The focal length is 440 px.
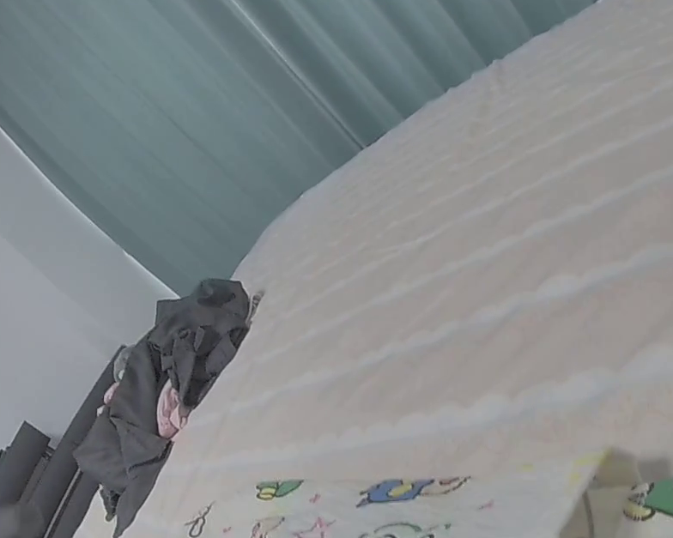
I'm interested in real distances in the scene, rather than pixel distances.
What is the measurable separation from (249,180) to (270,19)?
70.4 centimetres

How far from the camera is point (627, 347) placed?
164 millimetres

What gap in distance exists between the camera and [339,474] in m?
0.27

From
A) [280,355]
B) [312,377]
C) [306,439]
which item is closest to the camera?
[306,439]

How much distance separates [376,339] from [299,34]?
1.47m

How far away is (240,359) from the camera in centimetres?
68.5

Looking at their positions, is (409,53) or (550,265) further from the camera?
(409,53)

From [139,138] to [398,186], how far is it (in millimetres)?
1816

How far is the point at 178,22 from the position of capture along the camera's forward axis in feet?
5.54

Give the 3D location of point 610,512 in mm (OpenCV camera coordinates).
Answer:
(77, 72, 100)

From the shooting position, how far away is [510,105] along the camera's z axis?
24.16 inches

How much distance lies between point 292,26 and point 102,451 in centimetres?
139.3

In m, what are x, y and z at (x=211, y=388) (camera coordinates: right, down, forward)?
(-0.206, 0.182, 0.726)

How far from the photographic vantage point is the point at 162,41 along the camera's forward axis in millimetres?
1761

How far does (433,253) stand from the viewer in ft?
1.34

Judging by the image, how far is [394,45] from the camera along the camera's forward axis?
1432 mm

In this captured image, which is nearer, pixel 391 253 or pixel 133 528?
pixel 391 253

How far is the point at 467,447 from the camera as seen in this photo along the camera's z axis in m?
0.20

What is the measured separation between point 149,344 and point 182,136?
1453mm

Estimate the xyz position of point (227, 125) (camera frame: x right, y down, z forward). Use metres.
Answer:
(-0.465, -0.583, 1.909)

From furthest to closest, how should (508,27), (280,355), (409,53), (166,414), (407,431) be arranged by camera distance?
(409,53), (508,27), (166,414), (280,355), (407,431)

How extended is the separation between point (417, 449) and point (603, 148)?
27.3cm

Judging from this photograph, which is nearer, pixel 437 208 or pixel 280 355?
pixel 437 208
